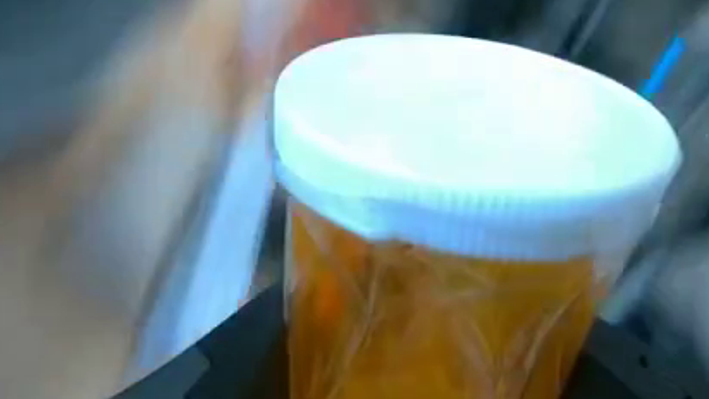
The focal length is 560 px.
Q: How far back from the lens is the surface at x=680, y=394? Measure in centimeters. Reply in plain English.
A: It's roughly 6 cm from the lens.
Q: In this photo, does the surface at x=202, y=207 lie less than 20 cm from the point the shot was taken from? Yes or no?
A: no
Q: Camera distance of the surface at x=374, y=331? Measure in centimeters. Reply in plain English.
A: Roughly 7 cm.
Q: Estimate the real-world distance between the surface at x=374, y=363 and the surface at x=680, y=394. Measure in centimeters. Reply in plain English.
A: Looks like 4 cm.
